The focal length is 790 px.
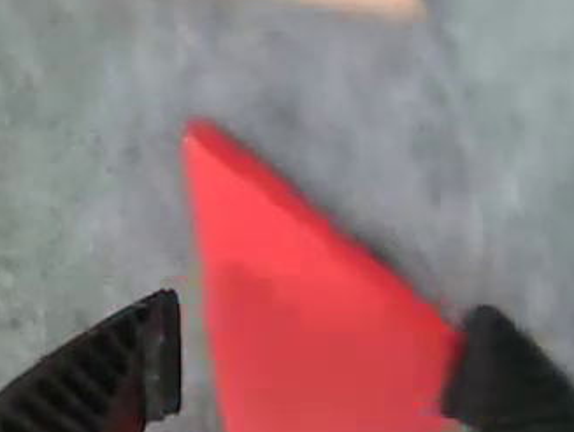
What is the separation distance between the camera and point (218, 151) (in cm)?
13.2

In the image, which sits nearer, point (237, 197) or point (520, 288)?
point (237, 197)

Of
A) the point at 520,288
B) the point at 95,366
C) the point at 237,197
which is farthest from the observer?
the point at 520,288

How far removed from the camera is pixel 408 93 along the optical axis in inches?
5.41

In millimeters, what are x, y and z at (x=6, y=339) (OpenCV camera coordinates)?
(-56, 25, 155)

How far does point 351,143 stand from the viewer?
5.55 inches

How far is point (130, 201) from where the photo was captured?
0.469 feet

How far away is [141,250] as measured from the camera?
148 millimetres

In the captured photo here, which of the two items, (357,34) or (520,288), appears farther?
(520,288)

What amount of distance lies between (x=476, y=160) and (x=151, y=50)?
6.1 centimetres

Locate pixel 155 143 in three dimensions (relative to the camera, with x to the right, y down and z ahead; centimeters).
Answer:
(-2.3, -1.3, 13.8)

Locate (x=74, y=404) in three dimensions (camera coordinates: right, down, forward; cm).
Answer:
(-2.7, 2.4, 10.0)

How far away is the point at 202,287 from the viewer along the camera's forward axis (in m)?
0.152

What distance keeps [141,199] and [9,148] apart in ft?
0.081

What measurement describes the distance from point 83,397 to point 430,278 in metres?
0.076

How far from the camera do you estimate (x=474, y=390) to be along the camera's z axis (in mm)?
109

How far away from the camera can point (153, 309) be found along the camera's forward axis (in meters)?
0.120

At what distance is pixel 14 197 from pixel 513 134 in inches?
3.54

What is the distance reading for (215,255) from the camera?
5.34 inches

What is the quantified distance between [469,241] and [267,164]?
0.136 feet

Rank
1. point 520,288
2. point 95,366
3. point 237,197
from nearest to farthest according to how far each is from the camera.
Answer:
point 95,366, point 237,197, point 520,288

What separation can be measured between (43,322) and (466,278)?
0.083 m
